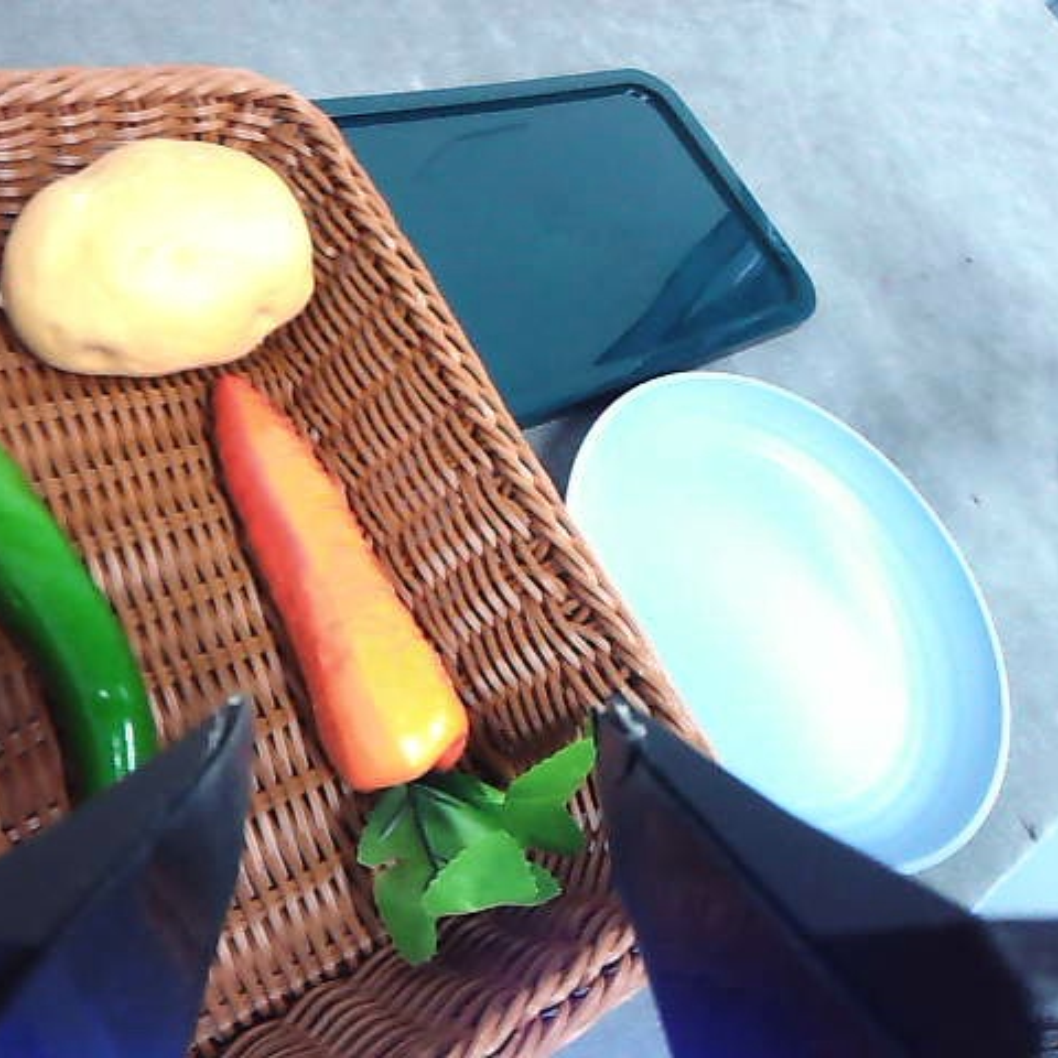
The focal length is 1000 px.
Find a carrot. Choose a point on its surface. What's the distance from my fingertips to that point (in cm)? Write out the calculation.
Where the fingertips would meet: pixel (426, 732), depth ≈ 13.3 cm
Carrot: pixel (338, 629), depth ≈ 27.1 cm
Forward = object depth − fingertip depth = 27.1 − 13.3 = 13.8 cm
Right of the fingertips ≈ -2.4 cm
Down from the fingertips ≈ 0.0 cm
Distance = √(forward² + right² + down²) = √(13.8² + (-2.4)² + 0.0²) = 14.0 cm
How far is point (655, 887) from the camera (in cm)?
9.7
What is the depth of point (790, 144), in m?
0.571
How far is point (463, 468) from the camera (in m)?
0.306
